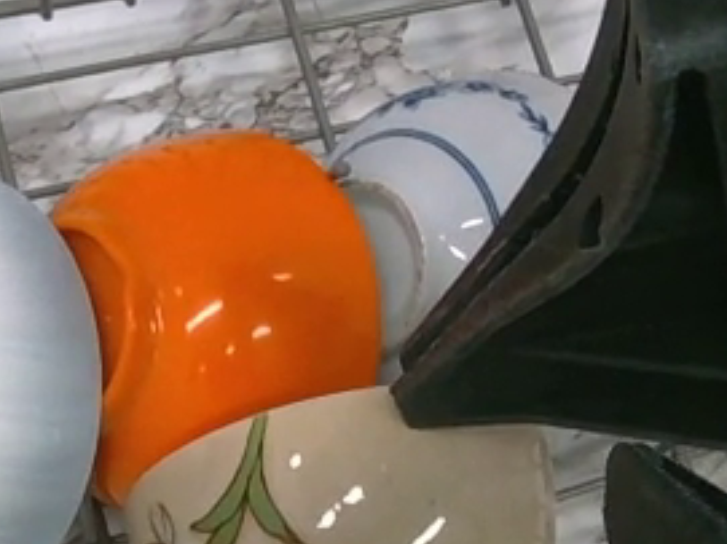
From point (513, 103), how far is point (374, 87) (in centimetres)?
14.0

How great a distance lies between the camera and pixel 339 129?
412 mm

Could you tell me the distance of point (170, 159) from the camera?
277 mm

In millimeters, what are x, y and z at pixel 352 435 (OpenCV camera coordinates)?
(-2, 37, 235)

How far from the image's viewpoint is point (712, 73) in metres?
0.138

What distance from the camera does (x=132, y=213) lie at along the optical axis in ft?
0.861

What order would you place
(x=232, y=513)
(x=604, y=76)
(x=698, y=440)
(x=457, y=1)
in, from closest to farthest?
1. (x=604, y=76)
2. (x=698, y=440)
3. (x=232, y=513)
4. (x=457, y=1)

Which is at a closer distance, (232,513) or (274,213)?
(232,513)

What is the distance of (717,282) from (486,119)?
0.375 ft

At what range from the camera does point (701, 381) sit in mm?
205

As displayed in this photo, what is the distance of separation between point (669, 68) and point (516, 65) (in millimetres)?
309

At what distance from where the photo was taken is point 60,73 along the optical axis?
0.393 meters

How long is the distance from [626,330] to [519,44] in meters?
0.266

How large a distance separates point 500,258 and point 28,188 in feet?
0.750

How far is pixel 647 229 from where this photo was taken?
6.56 inches

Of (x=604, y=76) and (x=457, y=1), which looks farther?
(x=457, y=1)

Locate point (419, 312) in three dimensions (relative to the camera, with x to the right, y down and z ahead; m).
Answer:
(0.015, 0.011, 0.274)

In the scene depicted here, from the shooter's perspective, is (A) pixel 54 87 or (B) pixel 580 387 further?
(A) pixel 54 87

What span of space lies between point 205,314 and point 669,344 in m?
0.110

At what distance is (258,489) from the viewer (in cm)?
23.3

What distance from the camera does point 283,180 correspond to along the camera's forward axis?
275 millimetres

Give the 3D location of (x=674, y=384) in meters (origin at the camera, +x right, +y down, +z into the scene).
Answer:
(0.061, 0.022, 0.207)

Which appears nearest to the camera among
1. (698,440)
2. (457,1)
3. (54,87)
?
(698,440)
